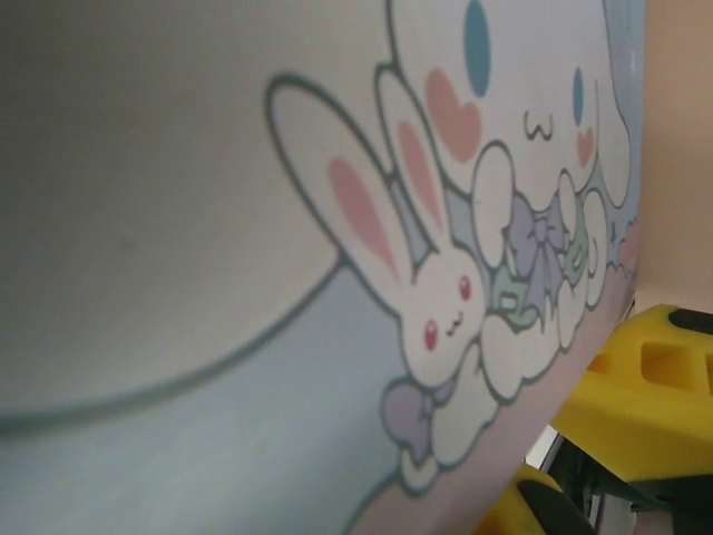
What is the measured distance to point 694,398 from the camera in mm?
90

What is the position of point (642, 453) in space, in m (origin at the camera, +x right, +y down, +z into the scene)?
(0.072, 0.046, 0.109)

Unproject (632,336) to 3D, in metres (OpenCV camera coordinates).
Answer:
(0.064, 0.015, 0.100)

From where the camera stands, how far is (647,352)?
0.100 m

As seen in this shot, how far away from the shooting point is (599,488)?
0.356 metres

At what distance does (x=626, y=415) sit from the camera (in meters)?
0.095

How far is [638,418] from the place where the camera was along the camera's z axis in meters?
0.095

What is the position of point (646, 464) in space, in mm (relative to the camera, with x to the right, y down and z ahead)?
(76, 50, 113)

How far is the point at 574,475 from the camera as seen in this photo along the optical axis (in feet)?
1.165

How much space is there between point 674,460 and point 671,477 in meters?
0.013

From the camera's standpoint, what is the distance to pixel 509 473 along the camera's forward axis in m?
0.063

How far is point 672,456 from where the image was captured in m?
0.105

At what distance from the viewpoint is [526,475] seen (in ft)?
0.212
